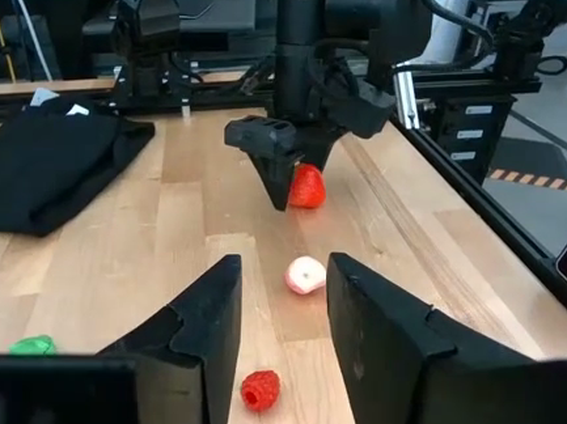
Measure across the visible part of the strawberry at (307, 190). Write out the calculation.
Physical size ≈ 4.4 cm
Edges: (307, 164), (307, 207)
Size in the image = 207 - 164 = 43 px
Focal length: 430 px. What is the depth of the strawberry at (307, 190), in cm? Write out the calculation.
Distance = focal length * physical size / size in the image = 430 * 4.4 / 43 = 44.0 cm
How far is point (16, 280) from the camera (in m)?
0.36
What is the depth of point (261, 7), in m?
0.99
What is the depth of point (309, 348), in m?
0.30
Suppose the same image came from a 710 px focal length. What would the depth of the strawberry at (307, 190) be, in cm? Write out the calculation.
Distance = focal length * physical size / size in the image = 710 * 4.4 / 43 = 72.7 cm
